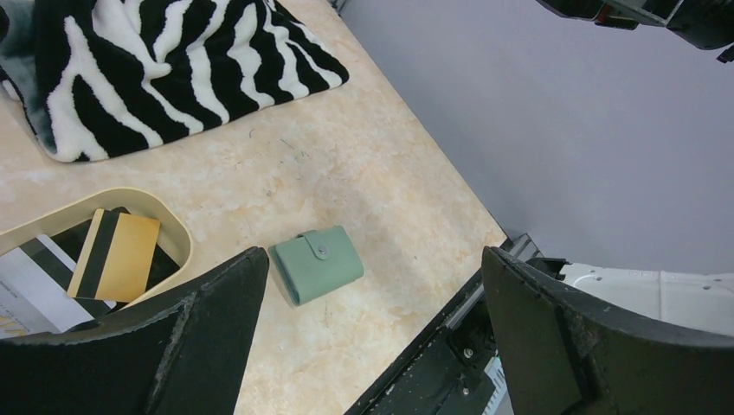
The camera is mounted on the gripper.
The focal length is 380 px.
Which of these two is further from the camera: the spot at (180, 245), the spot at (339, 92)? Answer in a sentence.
I think the spot at (339, 92).
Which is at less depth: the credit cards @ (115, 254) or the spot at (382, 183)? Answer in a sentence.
Pretty sure it's the credit cards @ (115, 254).
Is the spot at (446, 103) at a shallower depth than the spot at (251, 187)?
No
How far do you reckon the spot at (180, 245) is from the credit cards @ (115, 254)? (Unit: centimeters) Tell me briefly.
Around 5.3 cm.
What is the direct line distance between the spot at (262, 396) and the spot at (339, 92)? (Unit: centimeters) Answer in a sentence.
It comes to 53.2 cm.
